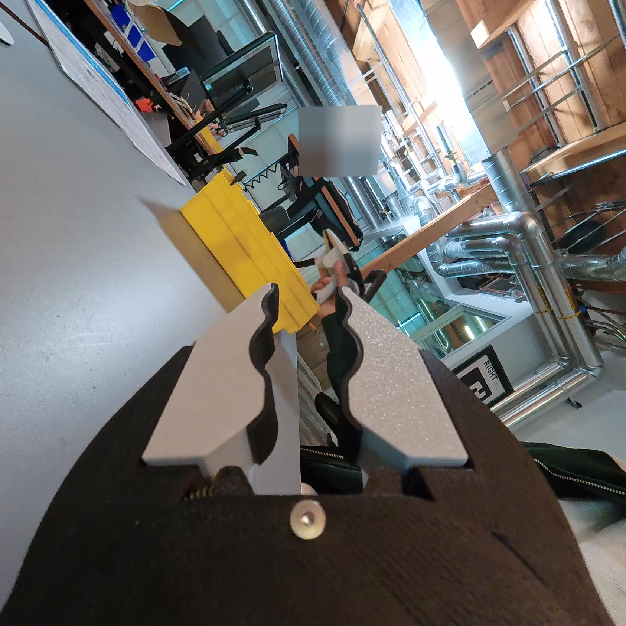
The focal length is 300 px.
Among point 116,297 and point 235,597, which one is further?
point 116,297

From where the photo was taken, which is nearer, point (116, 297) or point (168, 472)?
point (168, 472)

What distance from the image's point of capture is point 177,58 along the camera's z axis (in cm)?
448.2

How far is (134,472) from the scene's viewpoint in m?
0.06

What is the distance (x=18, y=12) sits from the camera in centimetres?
38.1

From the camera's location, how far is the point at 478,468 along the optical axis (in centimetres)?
6.2

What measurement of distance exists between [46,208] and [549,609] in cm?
28.0

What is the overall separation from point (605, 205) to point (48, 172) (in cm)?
392.3

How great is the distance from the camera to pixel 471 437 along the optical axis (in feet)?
0.22

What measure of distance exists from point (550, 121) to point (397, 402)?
12.440 ft

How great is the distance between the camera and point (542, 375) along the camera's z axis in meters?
2.91

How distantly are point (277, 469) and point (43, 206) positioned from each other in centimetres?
25.9

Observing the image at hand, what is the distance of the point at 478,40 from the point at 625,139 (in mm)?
1409

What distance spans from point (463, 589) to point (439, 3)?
3.32 meters

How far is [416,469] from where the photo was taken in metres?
0.06

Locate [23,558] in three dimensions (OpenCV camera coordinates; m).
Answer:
(-0.086, 0.073, 0.087)

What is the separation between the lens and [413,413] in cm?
7.3

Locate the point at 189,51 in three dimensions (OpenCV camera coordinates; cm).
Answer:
(-179.7, -380.7, 440.3)

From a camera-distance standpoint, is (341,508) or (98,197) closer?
(341,508)

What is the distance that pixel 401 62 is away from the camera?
398.8 centimetres

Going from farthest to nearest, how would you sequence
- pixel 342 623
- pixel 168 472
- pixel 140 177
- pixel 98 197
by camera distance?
1. pixel 140 177
2. pixel 98 197
3. pixel 168 472
4. pixel 342 623

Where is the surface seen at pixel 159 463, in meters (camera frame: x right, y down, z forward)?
(-0.032, 0.032, 0.062)

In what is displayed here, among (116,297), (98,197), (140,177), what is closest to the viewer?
(116,297)
